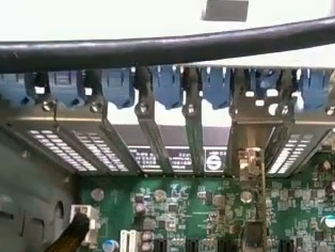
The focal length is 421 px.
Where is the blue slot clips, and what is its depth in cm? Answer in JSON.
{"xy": [166, 85], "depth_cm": 16.9}
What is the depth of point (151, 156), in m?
0.241
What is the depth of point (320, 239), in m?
0.283
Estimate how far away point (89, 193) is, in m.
0.282
